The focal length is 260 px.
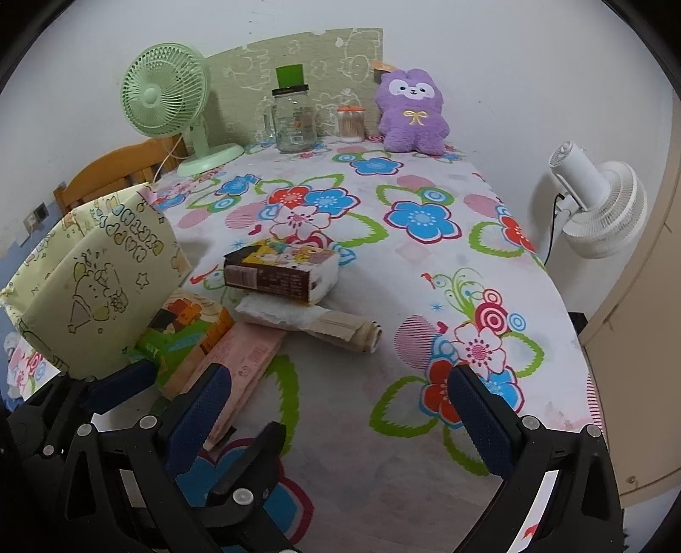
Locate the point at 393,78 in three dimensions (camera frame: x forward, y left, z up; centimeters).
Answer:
(39.8, -11.4, 43.8)

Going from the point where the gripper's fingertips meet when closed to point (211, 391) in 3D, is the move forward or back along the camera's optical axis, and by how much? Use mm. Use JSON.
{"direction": "back", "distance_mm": 37}

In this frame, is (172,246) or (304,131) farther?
(304,131)

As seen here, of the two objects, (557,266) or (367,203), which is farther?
(557,266)

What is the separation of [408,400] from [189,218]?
34.9 centimetres

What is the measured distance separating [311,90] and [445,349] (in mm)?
620

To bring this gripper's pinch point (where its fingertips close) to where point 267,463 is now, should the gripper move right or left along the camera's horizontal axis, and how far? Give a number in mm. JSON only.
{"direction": "left", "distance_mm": 30}

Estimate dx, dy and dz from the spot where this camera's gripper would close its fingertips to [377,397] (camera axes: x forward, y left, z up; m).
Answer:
(0.009, -0.021, -0.023)

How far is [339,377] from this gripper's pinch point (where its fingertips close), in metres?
0.023

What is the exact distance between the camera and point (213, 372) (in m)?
0.099

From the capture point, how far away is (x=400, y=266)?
211 mm

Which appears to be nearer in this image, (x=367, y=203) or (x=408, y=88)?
(x=367, y=203)

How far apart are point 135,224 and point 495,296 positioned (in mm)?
285

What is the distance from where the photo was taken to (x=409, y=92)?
0.385 metres

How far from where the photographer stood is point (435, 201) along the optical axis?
28.9cm

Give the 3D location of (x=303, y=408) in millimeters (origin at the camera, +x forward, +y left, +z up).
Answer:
(136, 20, -65)

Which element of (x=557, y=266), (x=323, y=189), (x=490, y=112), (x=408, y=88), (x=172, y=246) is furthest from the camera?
(x=557, y=266)

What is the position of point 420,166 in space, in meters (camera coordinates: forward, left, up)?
(0.377, -0.134, 0.203)

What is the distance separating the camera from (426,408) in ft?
0.425

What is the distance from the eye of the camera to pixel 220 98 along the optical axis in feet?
1.624

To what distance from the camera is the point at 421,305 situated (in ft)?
0.594

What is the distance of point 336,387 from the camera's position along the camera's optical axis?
0.472 feet

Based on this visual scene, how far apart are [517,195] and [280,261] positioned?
726mm

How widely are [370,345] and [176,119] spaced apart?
1.787 feet

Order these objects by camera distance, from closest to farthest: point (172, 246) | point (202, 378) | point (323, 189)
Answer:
point (202, 378), point (172, 246), point (323, 189)

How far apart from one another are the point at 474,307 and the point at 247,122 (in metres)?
0.675

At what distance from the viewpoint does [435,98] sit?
389mm
